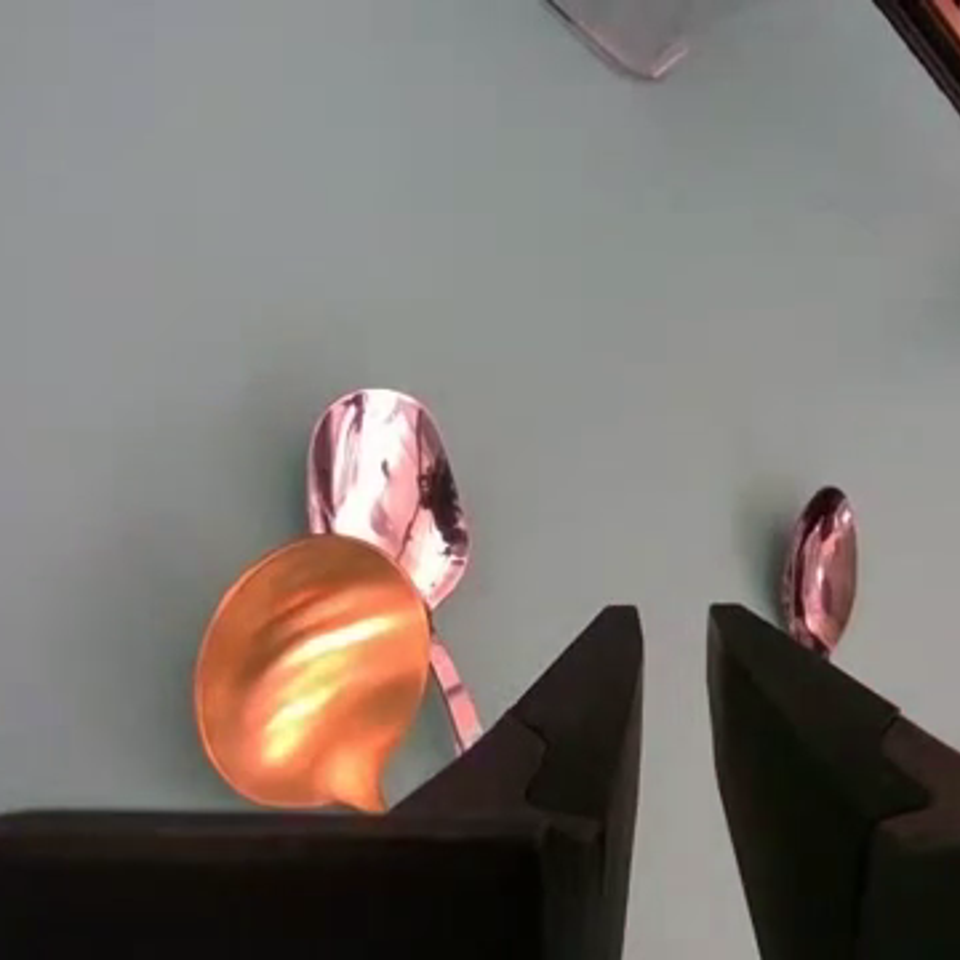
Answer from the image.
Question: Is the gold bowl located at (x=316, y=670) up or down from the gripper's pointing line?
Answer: Down.

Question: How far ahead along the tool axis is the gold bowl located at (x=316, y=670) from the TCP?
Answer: 0.035 m.

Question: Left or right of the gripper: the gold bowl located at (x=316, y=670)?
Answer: Left.

